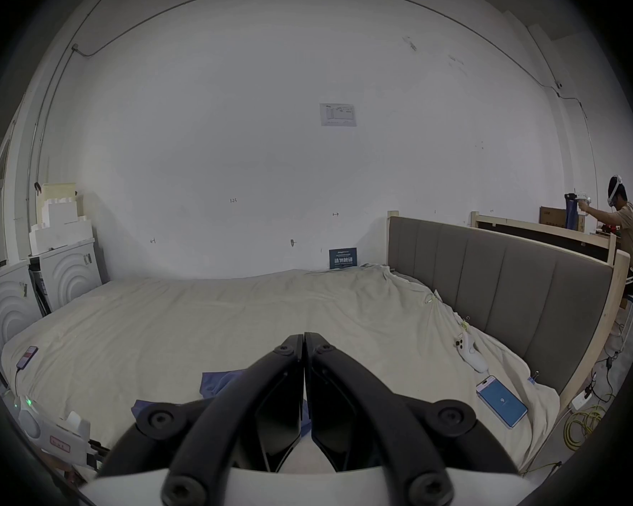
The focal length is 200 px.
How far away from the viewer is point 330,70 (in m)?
0.984

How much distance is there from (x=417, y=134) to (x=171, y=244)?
183.8 cm

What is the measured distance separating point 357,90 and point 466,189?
110.1 cm

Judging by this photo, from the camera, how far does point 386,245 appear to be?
1266 mm

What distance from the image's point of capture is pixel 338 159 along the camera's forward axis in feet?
3.737

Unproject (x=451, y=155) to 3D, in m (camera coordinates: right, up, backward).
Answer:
(1.032, 0.724, -1.207)

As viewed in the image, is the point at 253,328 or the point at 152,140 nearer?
the point at 253,328

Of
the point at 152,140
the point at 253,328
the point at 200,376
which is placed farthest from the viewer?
the point at 152,140

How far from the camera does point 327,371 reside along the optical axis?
0.241 ft

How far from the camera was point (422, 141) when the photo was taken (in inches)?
45.79

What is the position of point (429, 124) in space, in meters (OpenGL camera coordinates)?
(0.836, 0.921, -1.137)

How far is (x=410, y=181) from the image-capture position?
1.219 meters

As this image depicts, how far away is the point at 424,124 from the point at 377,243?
3.107ft

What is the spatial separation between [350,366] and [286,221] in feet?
3.790

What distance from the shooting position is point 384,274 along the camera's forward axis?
38.81 inches

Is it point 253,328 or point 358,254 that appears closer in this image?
point 253,328

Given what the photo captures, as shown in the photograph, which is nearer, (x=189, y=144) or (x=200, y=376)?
(x=200, y=376)

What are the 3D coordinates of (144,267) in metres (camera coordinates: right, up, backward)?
(-1.245, -0.114, -1.127)

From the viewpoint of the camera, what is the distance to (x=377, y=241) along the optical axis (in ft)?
4.204

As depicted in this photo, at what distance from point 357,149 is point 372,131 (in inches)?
6.98

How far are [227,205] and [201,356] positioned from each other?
89.9 cm

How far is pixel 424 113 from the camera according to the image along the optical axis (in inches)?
43.86

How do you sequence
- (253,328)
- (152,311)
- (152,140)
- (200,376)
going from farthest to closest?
(152,140)
(152,311)
(253,328)
(200,376)
